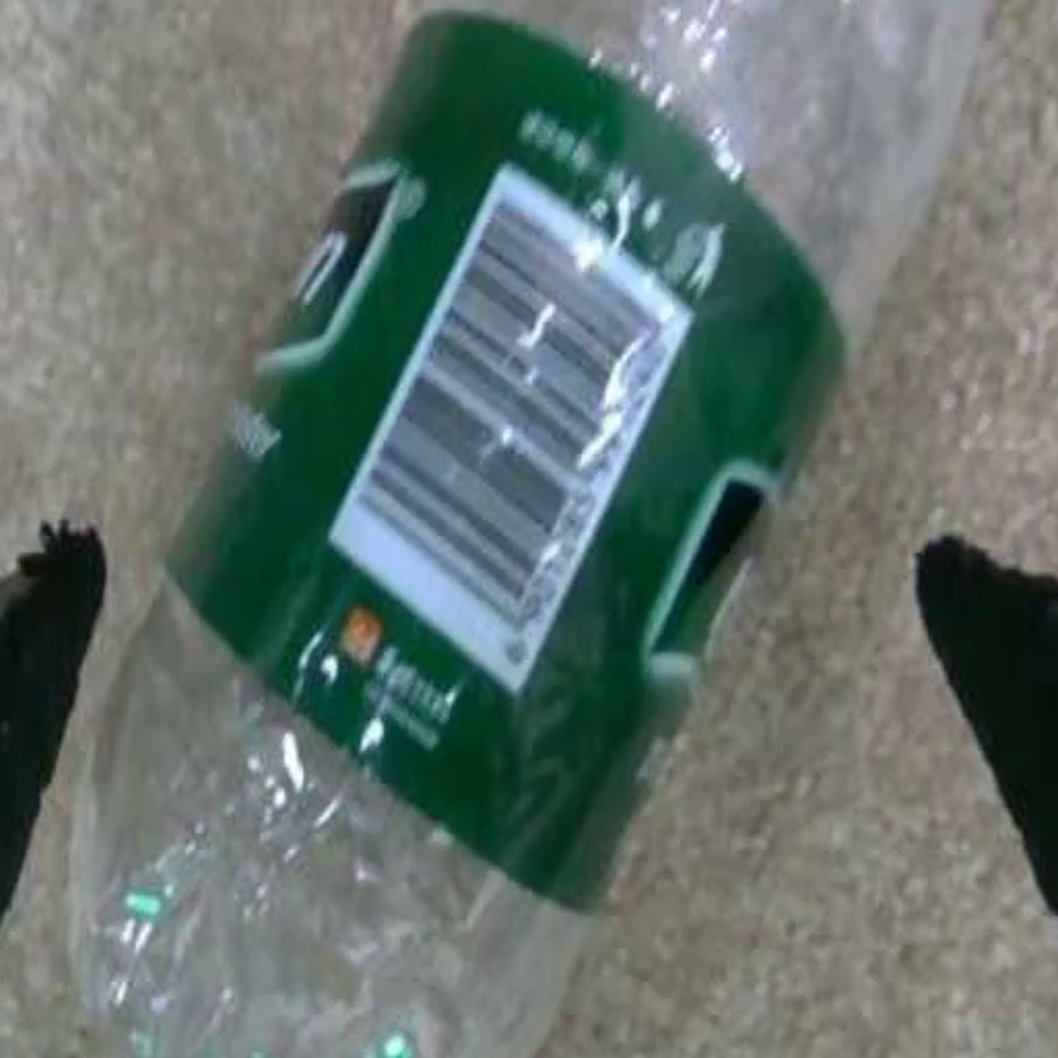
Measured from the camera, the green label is 4 inches away.
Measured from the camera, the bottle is 4 inches away.
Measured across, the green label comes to 2 inches.
